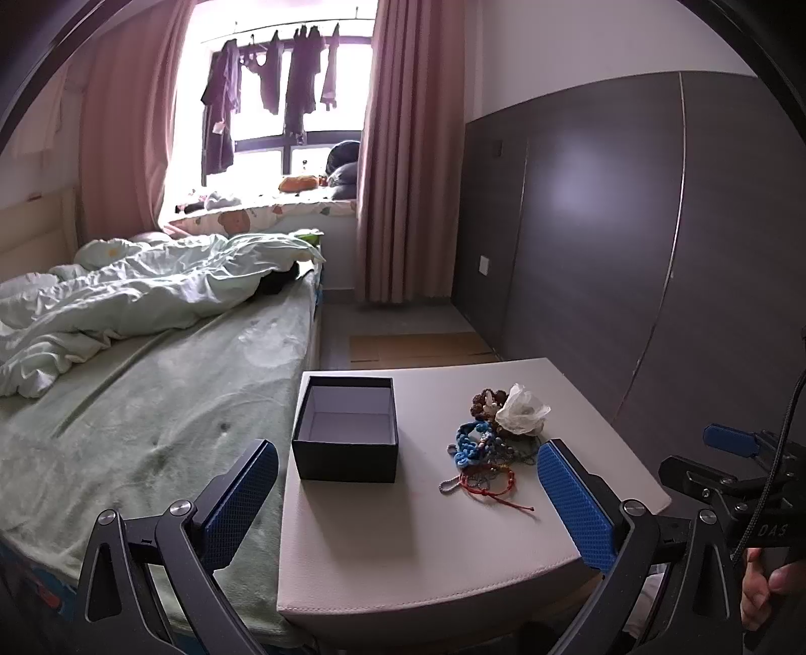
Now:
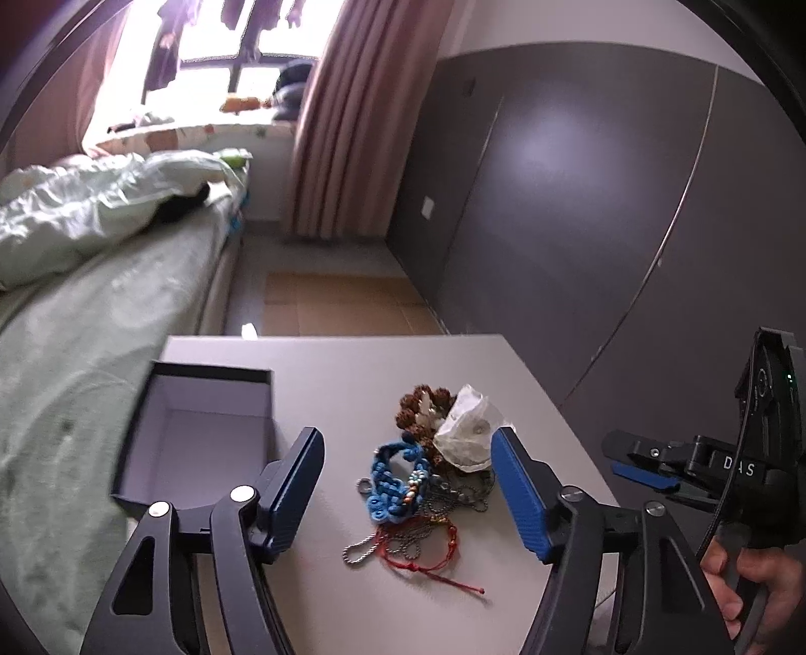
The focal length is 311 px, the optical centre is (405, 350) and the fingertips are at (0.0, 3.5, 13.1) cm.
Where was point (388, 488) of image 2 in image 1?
[467, 446]
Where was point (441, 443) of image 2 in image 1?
[500, 418]
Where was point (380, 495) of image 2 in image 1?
[462, 450]
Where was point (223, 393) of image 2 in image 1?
[357, 397]
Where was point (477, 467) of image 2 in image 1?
[524, 430]
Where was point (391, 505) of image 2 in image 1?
[469, 453]
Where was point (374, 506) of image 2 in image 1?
[458, 458]
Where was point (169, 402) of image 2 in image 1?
[315, 406]
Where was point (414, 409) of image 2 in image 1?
[482, 402]
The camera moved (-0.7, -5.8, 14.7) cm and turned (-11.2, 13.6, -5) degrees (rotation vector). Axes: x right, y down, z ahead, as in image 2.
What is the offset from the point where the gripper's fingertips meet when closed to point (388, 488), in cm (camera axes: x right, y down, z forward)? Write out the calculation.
Same point in image 1: (467, 446)
Lens distortion: small
With the camera's turn undone = (467, 446) rotated by (11.2, -13.6, 5) degrees = (386, 383)
Disparity in y = 383 - 488 = -105 px
Pixels from centre = 383 - 350 = 33 px
Depth = (focal length * move down - pixels from centre * move ahead) / disparity = (311 * (-5.8) - 33 * 14.7) / (-105) = (-1803.8 - 485.1) / (-105) = -2288.9 / (-105) = 21.8 cm
Right of the camera ~ -1.3 cm
Down from the camera ~ 10.4 cm
From the fingertips = (right, down, depth) - fingertips = (-1.3, 10.4, 21.8) - (0.0, 3.5, 13.1) = (-1.3, 6.9, 8.7) cm
Would closing now pinch that exact spot? no
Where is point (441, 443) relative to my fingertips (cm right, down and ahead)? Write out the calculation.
Same point in image 1: (500, 418)
Lens distortion: small
With the camera's turn undone = (500, 418) rotated by (11.2, -13.6, 5) degrees = (419, 359)
Disparity in y = 359 - 443 = -84 px
Pixels from centre = 359 - 350 = 9 px
Depth = (focal length * move down - pixels from centre * move ahead) / disparity = (311 * (-5.8) - 9 * 14.7) / (-84) = (-1803.8 - 132.3) / (-84) = -1936.1 / (-84) = 23.0 cm
Right of the camera ~ 2.8 cm
Down from the camera ~ 7.1 cm
From the fingertips = (right, down, depth) - fingertips = (2.8, 7.1, 23.0) - (0.0, 3.5, 13.1) = (2.8, 3.6, 9.9) cm
Would closing now pinch that exact spot? no
